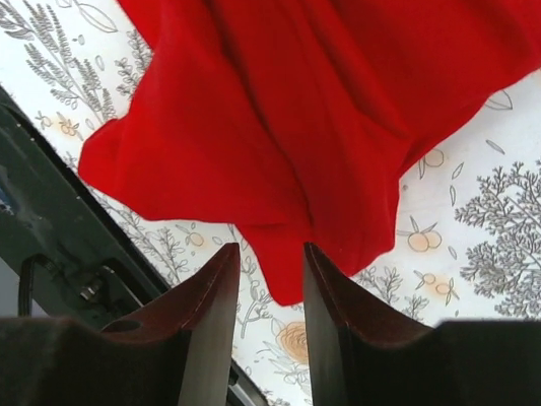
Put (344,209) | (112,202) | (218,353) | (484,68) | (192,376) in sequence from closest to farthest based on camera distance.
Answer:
(192,376)
(218,353)
(484,68)
(344,209)
(112,202)

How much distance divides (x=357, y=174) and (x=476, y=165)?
0.056 meters

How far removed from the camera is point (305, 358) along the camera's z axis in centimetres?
25.9

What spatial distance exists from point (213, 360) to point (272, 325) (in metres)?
0.172

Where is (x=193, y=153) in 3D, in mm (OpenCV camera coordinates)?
(-31, -20, 161)

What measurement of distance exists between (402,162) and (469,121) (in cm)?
3.1

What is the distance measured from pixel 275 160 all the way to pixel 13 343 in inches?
5.07

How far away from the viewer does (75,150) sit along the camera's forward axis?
230 mm

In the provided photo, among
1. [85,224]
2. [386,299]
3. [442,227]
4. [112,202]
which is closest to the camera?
[442,227]

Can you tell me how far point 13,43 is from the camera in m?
0.206

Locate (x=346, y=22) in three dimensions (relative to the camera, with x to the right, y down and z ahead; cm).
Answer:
(2.4, -5.8, 12.7)

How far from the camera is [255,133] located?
14.8 centimetres

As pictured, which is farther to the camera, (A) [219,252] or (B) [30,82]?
(B) [30,82]

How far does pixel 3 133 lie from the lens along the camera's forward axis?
24.5cm

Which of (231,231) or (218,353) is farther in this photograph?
(231,231)

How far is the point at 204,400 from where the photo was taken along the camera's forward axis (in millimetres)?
76

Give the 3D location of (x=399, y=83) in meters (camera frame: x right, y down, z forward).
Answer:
(0.043, -0.040, 0.133)

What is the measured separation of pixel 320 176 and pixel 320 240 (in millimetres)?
40

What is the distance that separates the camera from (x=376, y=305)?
0.290ft

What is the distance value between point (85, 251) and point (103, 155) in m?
0.106

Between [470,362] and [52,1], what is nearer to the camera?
[470,362]

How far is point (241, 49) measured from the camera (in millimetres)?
129

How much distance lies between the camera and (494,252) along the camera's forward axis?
0.589ft
